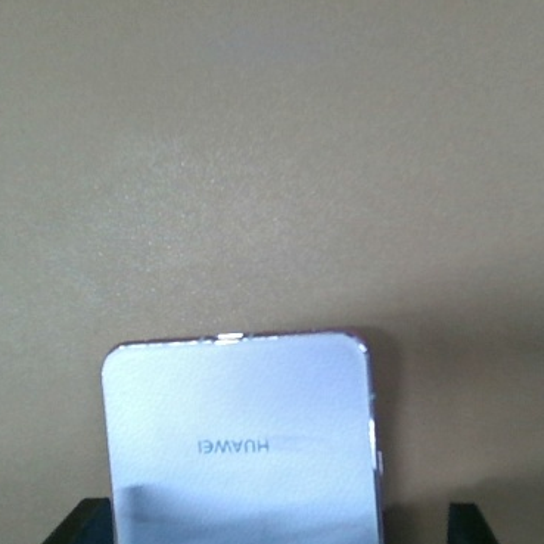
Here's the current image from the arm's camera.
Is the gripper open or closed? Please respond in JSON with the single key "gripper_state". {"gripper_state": "open"}
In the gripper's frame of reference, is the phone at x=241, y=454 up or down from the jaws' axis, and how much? Shift 21 millimeters up to line up.
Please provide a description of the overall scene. A pale, bluish-white item with rounded corners and upside-down HUAWEI lettering lies on a plain brownish-grey surface. Dark tips are visible at the lower edge of the image, one on each side of the item. The rest of the surface is empty, apart from soft shadows on the right.
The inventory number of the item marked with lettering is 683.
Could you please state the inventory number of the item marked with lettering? The inventory number of the item is 683.
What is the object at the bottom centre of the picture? A Huawei phone, or a case for one
